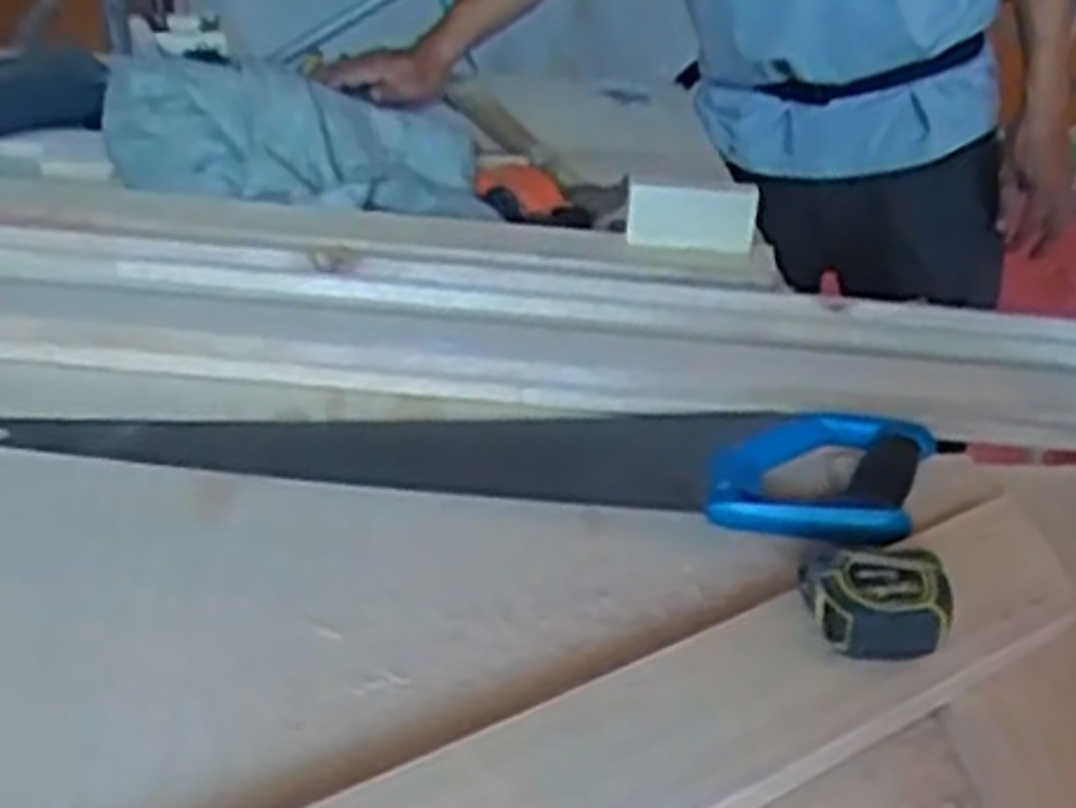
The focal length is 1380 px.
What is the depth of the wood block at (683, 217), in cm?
109.1
